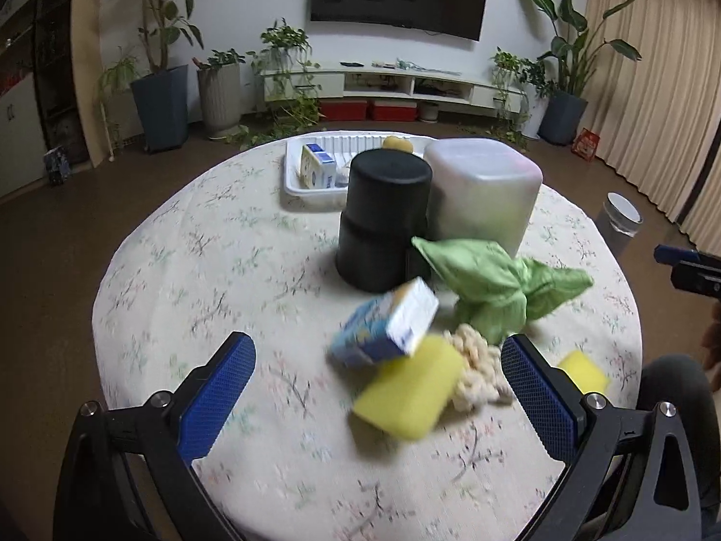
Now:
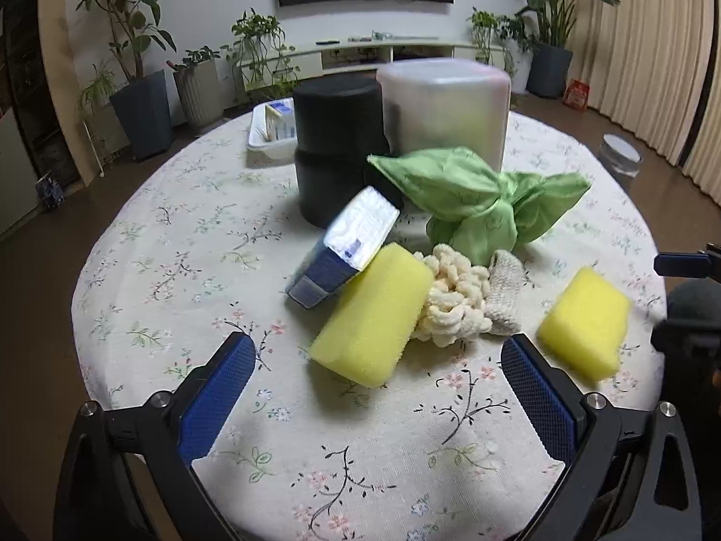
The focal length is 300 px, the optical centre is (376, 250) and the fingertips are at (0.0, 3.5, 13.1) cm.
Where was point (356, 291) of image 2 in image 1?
[403, 369]
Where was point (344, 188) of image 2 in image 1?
[385, 259]
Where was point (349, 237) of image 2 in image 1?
[404, 327]
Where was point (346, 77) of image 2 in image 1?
[399, 154]
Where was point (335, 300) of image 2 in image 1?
[377, 368]
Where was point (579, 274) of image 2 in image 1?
[570, 354]
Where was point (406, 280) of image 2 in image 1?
[446, 366]
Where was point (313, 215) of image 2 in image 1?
[351, 276]
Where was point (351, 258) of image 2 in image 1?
[404, 344]
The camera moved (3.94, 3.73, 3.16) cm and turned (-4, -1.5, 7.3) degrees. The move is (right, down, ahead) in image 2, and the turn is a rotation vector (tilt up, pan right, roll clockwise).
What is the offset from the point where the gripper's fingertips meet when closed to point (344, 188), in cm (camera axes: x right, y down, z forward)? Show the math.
Match in image 1: (385, 259)
Lens distortion: small
Corrected for the turn = (385, 259) rotated by (4, 1.5, -7.3) degrees = (393, 236)
Shift in x = 393 - 344 = 49 px
Pixels from centre = 393 - 376 = 17 px
Depth = (focal length × move right - pixels from centre × move ahead) / shift = (300 × 3.94 - 17 × 3.16) / 49 = (1182 - 53.72) / 49 = 1128.28 / 49 = 23.0 cm
Right of the camera = (x - centre x) × depth / focal length = (344 - 376) × 23.0 / 300 = -2.5 cm
Down from the camera = (y - centre y) × depth / focal length = (188 - 250) × 23.0 / 300 = -4.8 cm
From the fingertips = (right, down, depth) - fingertips = (-2.5, -4.8, 23.0) - (0.0, 3.5, 13.1) = (-2.5, -8.3, 9.9) cm
Between the fingers? no
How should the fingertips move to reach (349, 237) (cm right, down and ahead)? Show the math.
Match in image 1: (404, 327)
Lens distortion: small
Corrected for the turn = (404, 327) rotated by (4, 1.5, -7.3) degrees = (420, 301)
Shift in x = 420 - 349 = 71 px
Pixels from centre = 420 - 376 = 44 px
Depth = (focal length × move right - pixels from centre × move ahead) / shift = (300 × 3.94 - 44 × 3.16) / 71 = (1182 - 139.04) / 71 = 1042.96 / 71 = 14.7 cm
Right of the camera = (x - centre x) × depth / focal length = (349 - 376) × 14.7 / 300 = -1.3 cm
Down from the camera = (y - centre y) × depth / focal length = (237 - 250) × 14.7 / 300 = -0.6 cm
From the fingertips = (right, down, depth) - fingertips = (-1.3, -0.6, 14.7) - (0.0, 3.5, 13.1) = (-1.3, -4.1, 1.6) cm
Between the fingers? no
